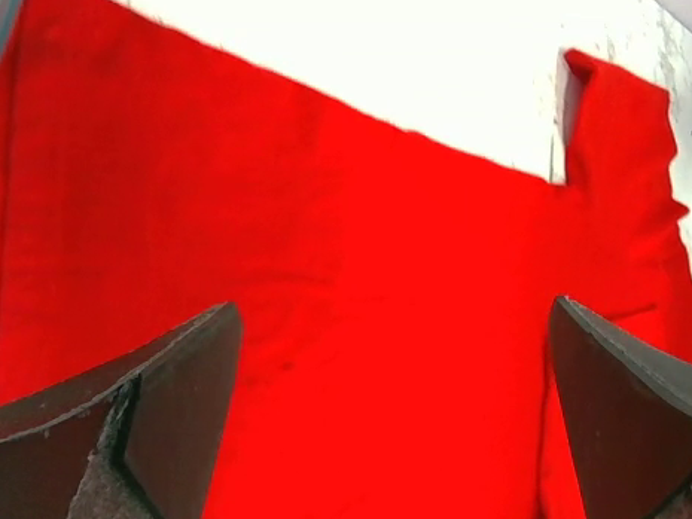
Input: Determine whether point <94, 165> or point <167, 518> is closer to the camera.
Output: Point <167, 518>
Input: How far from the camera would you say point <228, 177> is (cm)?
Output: About 29.7 centimetres
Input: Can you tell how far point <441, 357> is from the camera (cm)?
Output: About 36.4 centimetres
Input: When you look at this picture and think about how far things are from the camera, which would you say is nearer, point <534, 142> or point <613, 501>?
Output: Point <613, 501>
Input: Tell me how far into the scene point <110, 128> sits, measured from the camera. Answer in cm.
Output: About 26.8 centimetres
